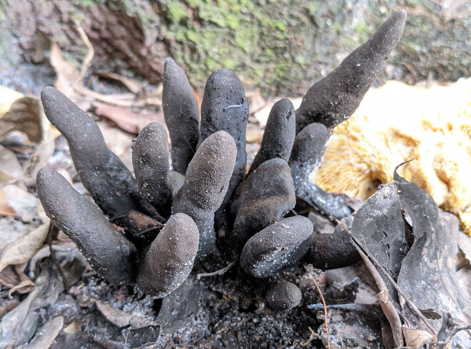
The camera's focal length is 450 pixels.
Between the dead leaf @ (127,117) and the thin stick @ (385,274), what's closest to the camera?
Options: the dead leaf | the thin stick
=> the thin stick
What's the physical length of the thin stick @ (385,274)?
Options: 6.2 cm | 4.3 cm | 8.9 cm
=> 4.3 cm
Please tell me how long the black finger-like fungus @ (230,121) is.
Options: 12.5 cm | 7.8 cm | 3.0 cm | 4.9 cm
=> 4.9 cm
